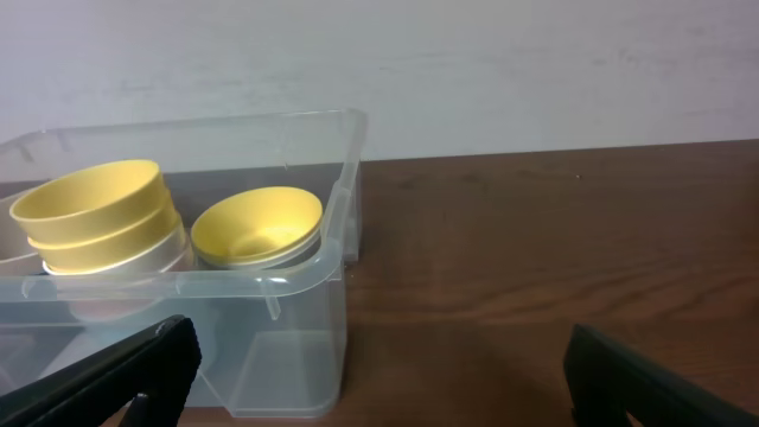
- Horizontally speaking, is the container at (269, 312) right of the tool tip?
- No
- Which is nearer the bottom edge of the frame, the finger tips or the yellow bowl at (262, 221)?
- The finger tips are nearer the bottom of the frame than the yellow bowl at (262, 221).
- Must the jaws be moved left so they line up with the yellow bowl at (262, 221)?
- Yes
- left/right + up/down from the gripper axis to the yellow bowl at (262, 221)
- The gripper should go 119 millimetres left and 103 millimetres down.
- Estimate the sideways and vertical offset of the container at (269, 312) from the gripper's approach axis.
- The in-plane displacement from the gripper axis to the container at (269, 312) amounts to 54 millimetres left and 55 millimetres down.
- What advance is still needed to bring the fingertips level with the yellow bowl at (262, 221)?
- Roughly 286 millimetres.
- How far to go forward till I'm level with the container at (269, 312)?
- About 82 millimetres along the axis.
